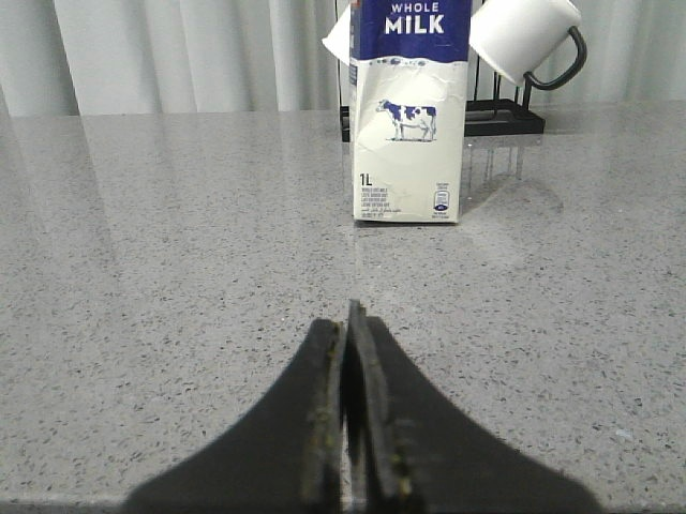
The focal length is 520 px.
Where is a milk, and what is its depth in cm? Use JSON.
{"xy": [408, 45], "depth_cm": 32.2}
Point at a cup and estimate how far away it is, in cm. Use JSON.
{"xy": [516, 32], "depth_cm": 51.7}
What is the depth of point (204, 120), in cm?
71.3
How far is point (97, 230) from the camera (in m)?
0.39
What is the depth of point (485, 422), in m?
0.20
